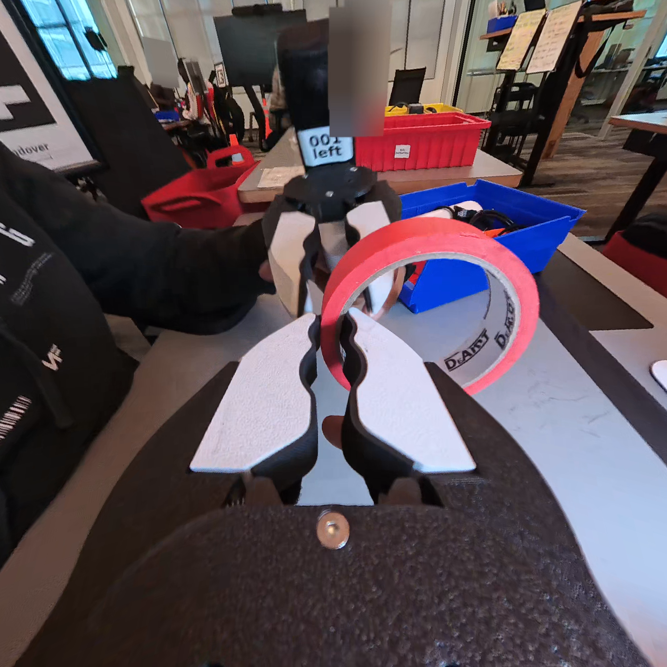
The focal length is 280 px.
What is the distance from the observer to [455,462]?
64 millimetres

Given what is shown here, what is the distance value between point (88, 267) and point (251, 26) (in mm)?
6048

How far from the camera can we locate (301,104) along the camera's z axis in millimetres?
185

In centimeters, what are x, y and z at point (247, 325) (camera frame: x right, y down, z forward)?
(-12.9, -1.2, 42.2)

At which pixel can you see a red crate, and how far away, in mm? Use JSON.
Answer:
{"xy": [426, 144], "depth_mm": 763}

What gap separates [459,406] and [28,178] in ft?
1.501

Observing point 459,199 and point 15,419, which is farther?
point 459,199

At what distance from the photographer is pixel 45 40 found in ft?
14.278

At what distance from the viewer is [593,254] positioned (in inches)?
20.33

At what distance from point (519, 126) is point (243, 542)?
13.114 ft

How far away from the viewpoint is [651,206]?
7.848 feet

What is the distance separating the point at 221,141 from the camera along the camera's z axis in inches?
150.97

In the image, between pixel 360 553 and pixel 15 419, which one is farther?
pixel 15 419

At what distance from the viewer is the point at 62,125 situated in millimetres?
539

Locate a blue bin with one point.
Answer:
[524, 220]

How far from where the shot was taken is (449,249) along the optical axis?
0.102 m

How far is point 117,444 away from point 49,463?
1.98 inches

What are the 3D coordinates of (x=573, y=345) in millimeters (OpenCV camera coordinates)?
(307, 15, 357)
